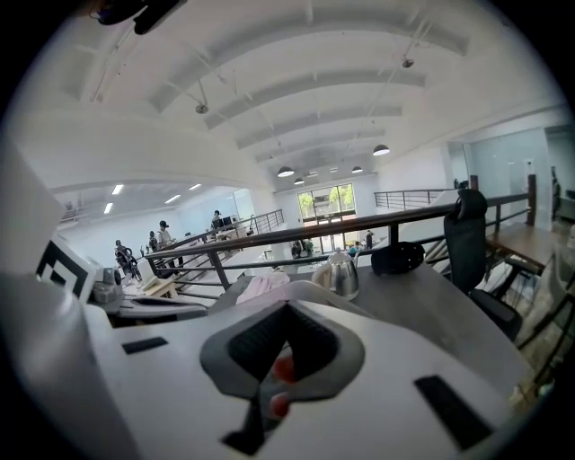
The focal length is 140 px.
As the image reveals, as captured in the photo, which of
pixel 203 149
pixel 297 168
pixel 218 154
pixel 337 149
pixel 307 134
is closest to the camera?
pixel 203 149

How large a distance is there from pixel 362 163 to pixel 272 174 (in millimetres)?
4597

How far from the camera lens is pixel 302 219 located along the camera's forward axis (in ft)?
23.718

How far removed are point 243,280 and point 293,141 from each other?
5.081 meters

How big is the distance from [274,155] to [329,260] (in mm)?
5566

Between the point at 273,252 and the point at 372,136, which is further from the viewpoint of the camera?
the point at 273,252

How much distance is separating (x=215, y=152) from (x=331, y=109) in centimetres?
349.4

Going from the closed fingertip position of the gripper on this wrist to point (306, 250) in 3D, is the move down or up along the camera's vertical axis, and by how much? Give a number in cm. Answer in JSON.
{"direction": "down", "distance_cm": 104.0}

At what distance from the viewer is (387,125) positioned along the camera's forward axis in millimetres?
3458

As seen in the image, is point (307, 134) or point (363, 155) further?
point (363, 155)

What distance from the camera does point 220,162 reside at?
3.325 metres

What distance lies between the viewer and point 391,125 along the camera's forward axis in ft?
11.235

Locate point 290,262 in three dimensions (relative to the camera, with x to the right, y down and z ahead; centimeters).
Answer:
(1.1, 24.1, 101.4)

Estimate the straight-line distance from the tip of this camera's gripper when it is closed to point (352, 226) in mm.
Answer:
824

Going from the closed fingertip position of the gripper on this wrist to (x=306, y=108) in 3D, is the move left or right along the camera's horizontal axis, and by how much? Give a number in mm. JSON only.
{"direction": "right", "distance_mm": 488}

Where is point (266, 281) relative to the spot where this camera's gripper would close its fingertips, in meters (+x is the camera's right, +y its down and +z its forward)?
(-0.097, 0.178, 0.487)

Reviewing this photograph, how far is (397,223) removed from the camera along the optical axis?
73.1cm

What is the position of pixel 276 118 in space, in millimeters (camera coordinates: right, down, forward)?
(-368, -3224, 3187)

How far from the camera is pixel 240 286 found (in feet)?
2.684

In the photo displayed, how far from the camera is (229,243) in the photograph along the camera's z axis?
1018 millimetres

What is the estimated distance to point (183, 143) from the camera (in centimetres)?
217.4

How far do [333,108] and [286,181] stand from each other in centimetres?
418.2

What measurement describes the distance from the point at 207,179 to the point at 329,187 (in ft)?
18.287

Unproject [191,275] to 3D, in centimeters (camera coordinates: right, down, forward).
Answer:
(-214.8, 97.5, 253.4)

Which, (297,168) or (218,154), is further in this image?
(297,168)

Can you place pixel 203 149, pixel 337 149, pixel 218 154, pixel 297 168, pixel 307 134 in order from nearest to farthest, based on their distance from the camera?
pixel 203 149 < pixel 218 154 < pixel 307 134 < pixel 337 149 < pixel 297 168

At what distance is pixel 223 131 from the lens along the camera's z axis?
3.102 metres
